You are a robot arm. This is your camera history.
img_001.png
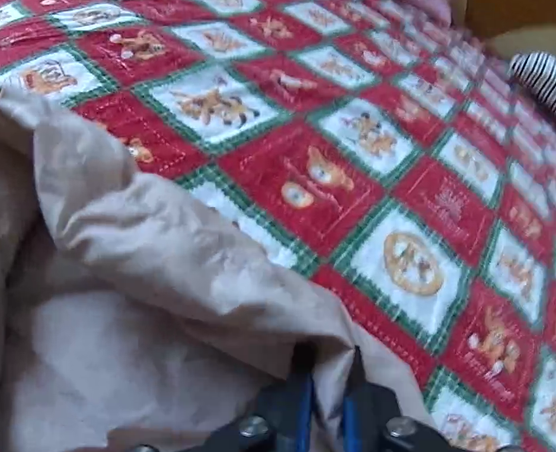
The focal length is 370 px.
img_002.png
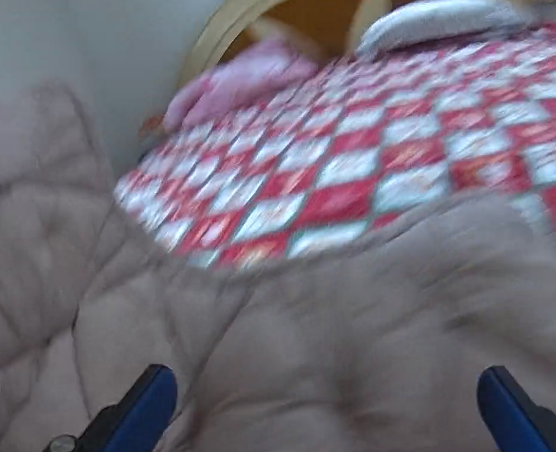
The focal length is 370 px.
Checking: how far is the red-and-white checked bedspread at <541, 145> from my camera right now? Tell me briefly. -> Estimated at 350 mm.
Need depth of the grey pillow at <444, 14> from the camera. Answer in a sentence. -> I'd say 977 mm.
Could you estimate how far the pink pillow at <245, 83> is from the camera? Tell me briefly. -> Depth: 1224 mm.
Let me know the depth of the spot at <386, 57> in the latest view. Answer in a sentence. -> I'd estimate 1117 mm.
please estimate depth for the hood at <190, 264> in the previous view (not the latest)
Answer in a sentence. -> The camera is 100 mm from the hood at <190, 264> in the previous view (not the latest).
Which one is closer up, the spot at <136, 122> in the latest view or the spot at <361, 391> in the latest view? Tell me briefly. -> The spot at <361, 391> in the latest view, it seems.
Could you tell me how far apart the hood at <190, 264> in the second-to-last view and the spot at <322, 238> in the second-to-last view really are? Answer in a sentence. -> That's roughly 127 mm.
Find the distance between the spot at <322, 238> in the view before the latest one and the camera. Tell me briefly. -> 217 mm or so.
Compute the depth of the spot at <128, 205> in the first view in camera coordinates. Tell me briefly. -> 105 mm, roughly.
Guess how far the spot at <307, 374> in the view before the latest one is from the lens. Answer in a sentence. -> The camera is 97 mm from the spot at <307, 374> in the view before the latest one.
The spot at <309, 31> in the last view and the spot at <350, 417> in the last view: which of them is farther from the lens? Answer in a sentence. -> The spot at <309, 31> in the last view is deeper.
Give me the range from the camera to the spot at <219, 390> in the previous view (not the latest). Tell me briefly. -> Close to 121 mm.
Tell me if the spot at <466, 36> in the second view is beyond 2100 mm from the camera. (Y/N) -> N
